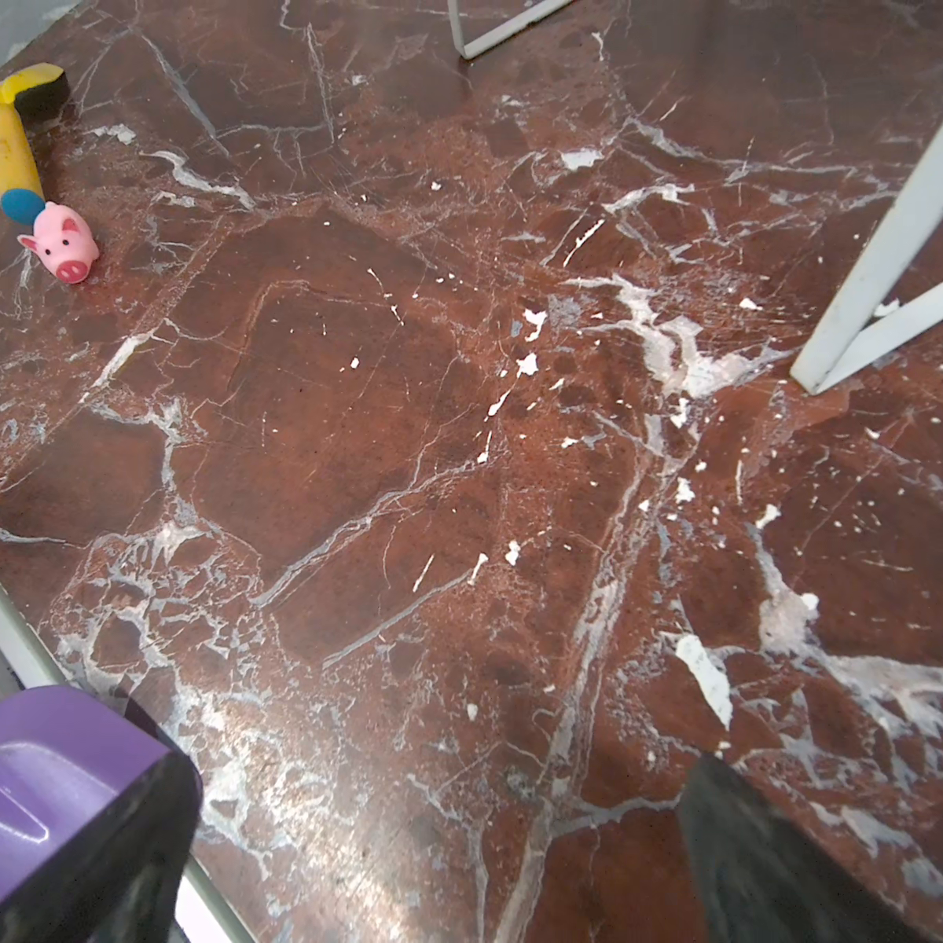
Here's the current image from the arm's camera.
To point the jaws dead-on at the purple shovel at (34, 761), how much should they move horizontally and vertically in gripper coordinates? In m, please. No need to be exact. left by 0.14 m, down by 0.08 m
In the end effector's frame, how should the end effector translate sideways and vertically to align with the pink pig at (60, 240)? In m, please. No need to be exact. left by 0.22 m, up by 0.06 m
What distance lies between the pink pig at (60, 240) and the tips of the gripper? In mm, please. 360 mm
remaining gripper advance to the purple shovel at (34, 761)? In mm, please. 65 mm
